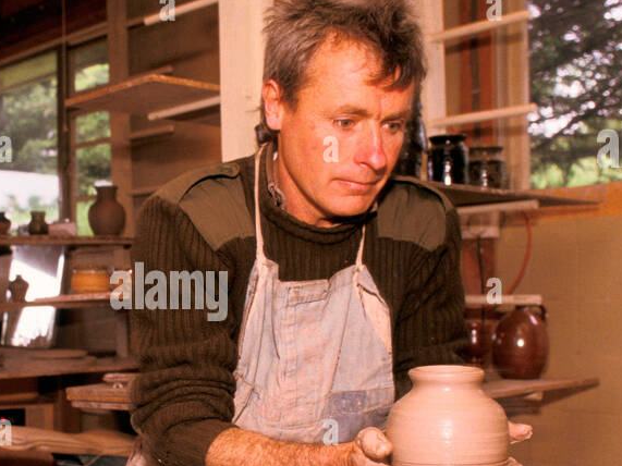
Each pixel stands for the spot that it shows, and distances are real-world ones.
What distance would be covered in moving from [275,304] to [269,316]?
29mm

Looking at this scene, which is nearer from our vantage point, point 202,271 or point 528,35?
point 202,271

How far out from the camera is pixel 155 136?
5.25 meters

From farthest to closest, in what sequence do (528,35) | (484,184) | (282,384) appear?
1. (528,35)
2. (484,184)
3. (282,384)

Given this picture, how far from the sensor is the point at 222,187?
2.12 meters

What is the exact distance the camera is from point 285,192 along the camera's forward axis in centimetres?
209

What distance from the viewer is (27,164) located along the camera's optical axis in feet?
20.7

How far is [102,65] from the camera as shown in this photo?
233 inches

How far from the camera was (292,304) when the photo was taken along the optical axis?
205 cm

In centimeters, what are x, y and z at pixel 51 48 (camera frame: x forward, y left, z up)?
(617, 172, 123)

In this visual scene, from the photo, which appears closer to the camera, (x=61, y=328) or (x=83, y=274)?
(x=83, y=274)

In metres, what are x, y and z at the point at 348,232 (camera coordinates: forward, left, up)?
(2.12, -0.08, 0.00)

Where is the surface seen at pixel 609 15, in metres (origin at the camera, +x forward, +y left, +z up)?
(3.94, -1.13, 0.82)

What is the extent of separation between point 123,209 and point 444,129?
69.7 inches

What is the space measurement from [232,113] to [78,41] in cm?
364

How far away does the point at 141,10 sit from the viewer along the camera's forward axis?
5638mm

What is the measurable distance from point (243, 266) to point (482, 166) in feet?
4.91

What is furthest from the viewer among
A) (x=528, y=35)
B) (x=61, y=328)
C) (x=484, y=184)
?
(x=61, y=328)

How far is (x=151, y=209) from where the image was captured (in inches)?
79.8

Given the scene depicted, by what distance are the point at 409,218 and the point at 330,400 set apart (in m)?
0.46

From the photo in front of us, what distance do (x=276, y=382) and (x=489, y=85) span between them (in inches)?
90.3

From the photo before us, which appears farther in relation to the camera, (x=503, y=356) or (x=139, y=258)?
(x=503, y=356)

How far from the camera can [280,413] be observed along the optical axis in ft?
6.65
